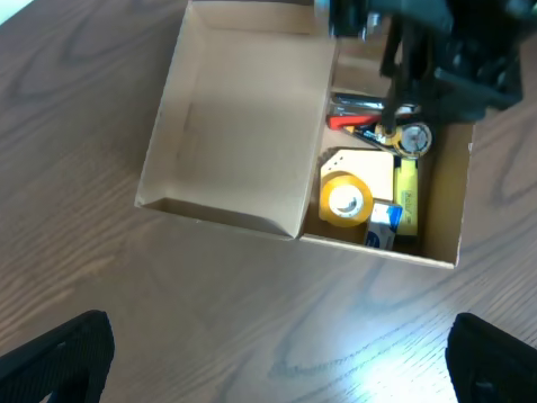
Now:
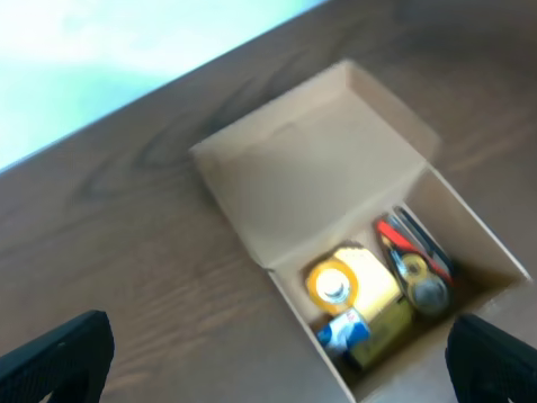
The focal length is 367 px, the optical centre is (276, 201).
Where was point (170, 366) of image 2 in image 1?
[131, 248]
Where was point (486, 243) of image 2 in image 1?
hidden
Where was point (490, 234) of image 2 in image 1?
hidden
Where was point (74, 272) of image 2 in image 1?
[21, 177]
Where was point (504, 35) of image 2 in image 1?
out of view
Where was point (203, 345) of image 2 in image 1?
[159, 225]
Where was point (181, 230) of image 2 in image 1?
[121, 120]
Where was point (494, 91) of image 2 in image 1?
out of view
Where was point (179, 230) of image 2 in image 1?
[119, 120]
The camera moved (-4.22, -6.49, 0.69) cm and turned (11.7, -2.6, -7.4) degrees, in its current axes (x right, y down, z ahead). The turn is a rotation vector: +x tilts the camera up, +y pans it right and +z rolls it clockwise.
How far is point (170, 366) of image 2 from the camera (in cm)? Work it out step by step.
In image 1: (131, 248)
Lens distortion: small
Corrected for the turn = (131, 248) rotated by (-11.7, 2.6, 7.4) degrees = (134, 307)
Disparity in y = 307 - 366 = -59 px
Pixels from centre = 307 - 201 = 106 px
Depth = (focal length * move down - pixels from centre * move ahead) / disparity = (367 * (-6.49) - 106 * 0.69) / (-59) = (-2381.83 - 73.14) / (-59) = -2454.97 / (-59) = 41.6 cm
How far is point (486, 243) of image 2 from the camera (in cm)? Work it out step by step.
In image 1: hidden, so can't triangulate
Estimated depth: about 34.2 cm
